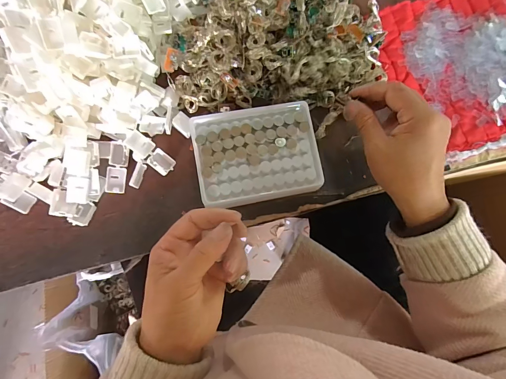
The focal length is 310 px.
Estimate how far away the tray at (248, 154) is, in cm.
34.3
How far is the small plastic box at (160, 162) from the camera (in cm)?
34.3
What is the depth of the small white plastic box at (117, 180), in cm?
33.7
